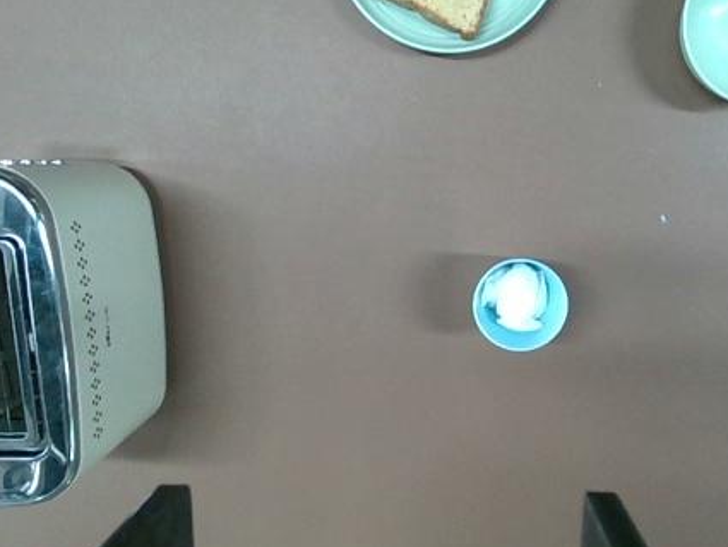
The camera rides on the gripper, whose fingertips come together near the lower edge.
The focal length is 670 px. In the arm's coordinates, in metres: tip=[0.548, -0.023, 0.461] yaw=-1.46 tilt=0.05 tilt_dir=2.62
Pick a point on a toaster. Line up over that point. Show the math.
Toaster: at (23, 330)
Going straight down, the gripper lands at: (435, 277)
Offset right in the image ≈ -0.290 m
Offset up in the image ≈ -0.010 m
Image right, in the arm's axes = (cos(yaw), sin(yaw)) = (cos(-1.46), sin(-1.46)) = (0.111, -0.994)
Image up, in the arm's axes = (-sin(yaw), cos(yaw)) = (0.994, 0.111)
Move = offset right × image right + offset up × image up = -0.290 × (0.111, -0.994) + (-0.010) × (0.994, 0.111) = (-0.042, 0.287) m
Target = tip + move = (0.548, -0.023) + (-0.042, 0.287) = (0.506, 0.264) m
Length of the move = √((-0.042)² + 0.287²) = 0.290 m
Lined up before moving (within 0.02 m)? 0.290 ≥ 0.02, so no
